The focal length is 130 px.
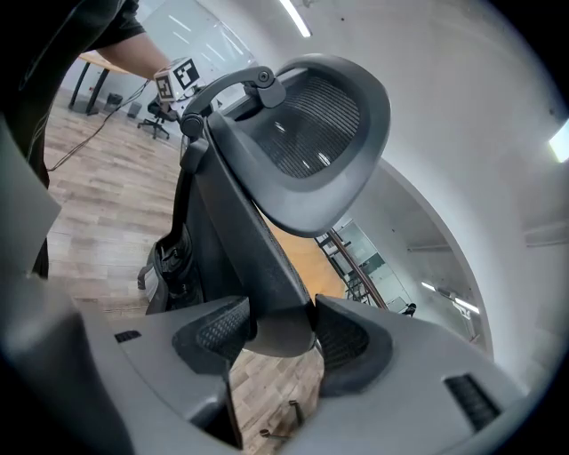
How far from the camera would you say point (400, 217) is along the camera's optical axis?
151.55 inches

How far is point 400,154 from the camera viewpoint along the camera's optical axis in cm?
133.2

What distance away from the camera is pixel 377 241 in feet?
19.19

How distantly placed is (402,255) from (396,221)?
6.928ft

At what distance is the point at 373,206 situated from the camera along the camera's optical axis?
4705mm

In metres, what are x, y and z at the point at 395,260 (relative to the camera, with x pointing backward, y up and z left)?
(-5.134, -1.488, -5.191)

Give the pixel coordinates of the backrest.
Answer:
(311,123)

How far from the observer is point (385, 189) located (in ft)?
12.15

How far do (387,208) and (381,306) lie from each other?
4231 millimetres

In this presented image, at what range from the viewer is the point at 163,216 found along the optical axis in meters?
1.10

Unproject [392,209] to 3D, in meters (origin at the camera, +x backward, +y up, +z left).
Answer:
(-3.964, 0.698, -3.833)

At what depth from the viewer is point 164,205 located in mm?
1182

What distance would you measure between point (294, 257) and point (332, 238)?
3.448ft

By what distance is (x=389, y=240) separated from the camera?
5.13 metres
